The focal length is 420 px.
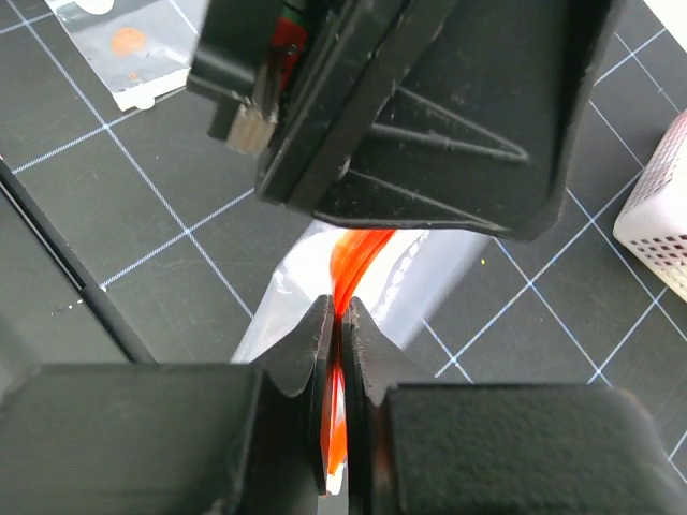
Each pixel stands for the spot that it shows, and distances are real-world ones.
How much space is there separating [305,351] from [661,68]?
0.625m

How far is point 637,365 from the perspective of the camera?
39.9 centimetres

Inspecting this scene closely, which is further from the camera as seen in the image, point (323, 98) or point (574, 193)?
point (574, 193)

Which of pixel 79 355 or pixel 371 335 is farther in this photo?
pixel 79 355

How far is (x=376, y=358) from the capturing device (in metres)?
0.089

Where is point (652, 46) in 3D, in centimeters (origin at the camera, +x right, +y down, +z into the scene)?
(37.7, -25.9, 51.2)

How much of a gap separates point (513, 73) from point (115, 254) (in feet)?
0.988

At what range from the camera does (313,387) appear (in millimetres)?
83

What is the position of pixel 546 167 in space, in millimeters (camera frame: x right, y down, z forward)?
(44, -19, 91)

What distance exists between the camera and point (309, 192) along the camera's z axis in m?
0.086

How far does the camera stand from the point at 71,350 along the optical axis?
27.9 cm

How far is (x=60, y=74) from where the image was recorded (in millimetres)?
320

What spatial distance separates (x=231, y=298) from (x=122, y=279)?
0.253ft

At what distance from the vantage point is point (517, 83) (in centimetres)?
7.8

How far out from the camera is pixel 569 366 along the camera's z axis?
37.9 cm

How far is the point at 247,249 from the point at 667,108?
20.28 inches

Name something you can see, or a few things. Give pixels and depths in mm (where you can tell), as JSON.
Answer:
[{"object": "zipper", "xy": [360, 258]}, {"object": "bag", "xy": [290, 290], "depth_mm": 326}]

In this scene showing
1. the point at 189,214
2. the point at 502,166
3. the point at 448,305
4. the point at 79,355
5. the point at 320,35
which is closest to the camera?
the point at 320,35
